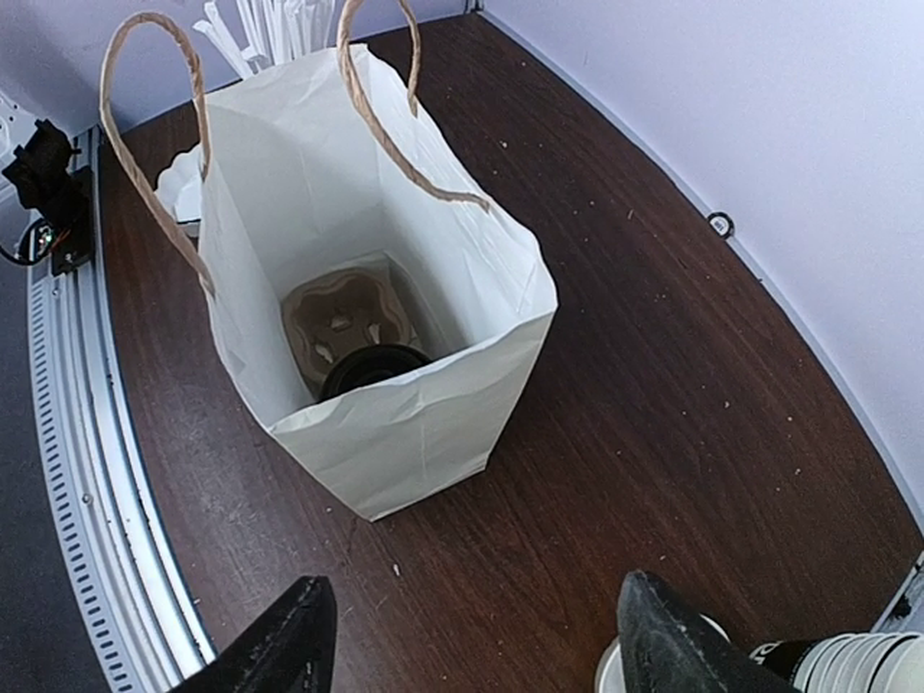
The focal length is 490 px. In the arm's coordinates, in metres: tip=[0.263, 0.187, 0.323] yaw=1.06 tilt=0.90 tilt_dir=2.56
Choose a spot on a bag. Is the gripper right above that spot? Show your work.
Bag: pixel (312, 191)
Spot straight below the gripper: (444, 587)
Error right in the image ≈ -0.105 m
Error up in the image ≈ 0.263 m
Image right, in the arm's axes = (cos(yaw), sin(yaw)) = (cos(1.06), sin(1.06)) = (0.489, 0.872)
Image up, in the arm's axes = (-sin(yaw), cos(yaw)) = (-0.872, 0.489)
Move = error right × image right + error up × image up = -0.105 × (0.489, 0.872) + 0.263 × (-0.872, 0.489) = (-0.281, 0.037) m
New position = tip + move = (0.263, 0.187) + (-0.281, 0.037) = (-0.018, 0.224) m
Distance to move = √((-0.281)² + 0.037²) = 0.283 m
Lined up (within 0.02 m)? 0.283 ≥ 0.02, so no
